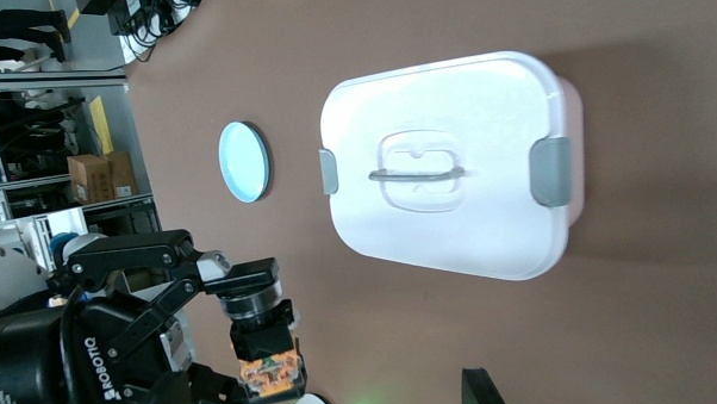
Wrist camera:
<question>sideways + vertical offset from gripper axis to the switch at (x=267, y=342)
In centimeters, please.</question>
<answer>Go 3.8 cm left and 2.5 cm down.</answer>
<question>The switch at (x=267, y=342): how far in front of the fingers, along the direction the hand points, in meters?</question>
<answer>Approximately 0.093 m.</answer>
